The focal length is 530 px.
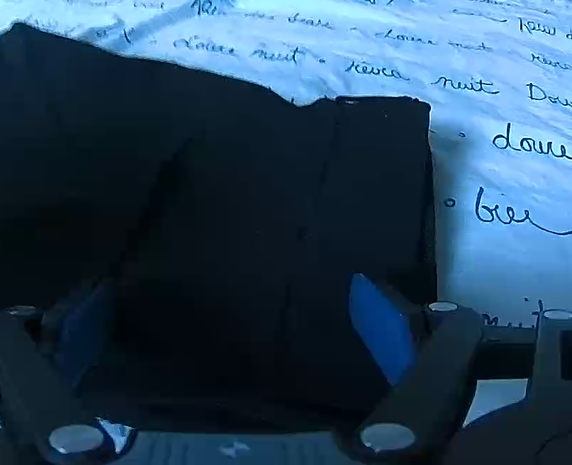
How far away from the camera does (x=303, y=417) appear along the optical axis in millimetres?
146

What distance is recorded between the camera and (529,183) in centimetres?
25.1

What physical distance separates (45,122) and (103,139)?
36 millimetres

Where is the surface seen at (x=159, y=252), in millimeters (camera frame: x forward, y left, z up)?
(181, 44, -8)

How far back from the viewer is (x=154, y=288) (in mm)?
171

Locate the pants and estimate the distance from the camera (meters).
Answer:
[168, 166], 0.211 meters

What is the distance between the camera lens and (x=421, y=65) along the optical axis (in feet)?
1.12

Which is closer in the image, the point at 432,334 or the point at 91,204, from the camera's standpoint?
the point at 432,334

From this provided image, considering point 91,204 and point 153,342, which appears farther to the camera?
point 91,204

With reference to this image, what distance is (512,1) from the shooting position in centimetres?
45.5

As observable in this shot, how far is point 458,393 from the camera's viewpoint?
0.07m

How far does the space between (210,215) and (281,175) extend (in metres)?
0.03

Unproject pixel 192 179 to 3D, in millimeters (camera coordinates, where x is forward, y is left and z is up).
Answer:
(206, 37, 21)

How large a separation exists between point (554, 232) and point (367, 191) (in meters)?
0.10

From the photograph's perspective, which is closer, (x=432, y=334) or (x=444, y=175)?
(x=432, y=334)

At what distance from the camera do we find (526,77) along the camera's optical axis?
0.34 meters

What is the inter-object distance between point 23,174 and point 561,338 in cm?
20.6

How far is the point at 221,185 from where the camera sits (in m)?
0.20
